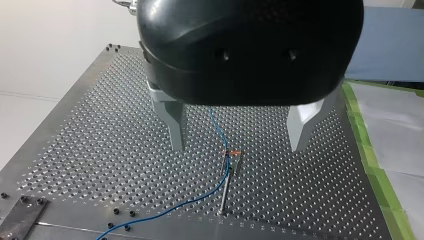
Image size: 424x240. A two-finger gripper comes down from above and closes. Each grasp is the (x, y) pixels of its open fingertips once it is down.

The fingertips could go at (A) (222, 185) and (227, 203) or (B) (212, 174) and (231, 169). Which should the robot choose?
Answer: A

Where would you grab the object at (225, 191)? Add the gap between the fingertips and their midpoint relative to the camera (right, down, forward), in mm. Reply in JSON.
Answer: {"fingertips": [[217, 193], [232, 196]], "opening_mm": 28, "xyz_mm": [18, 123, 572]}

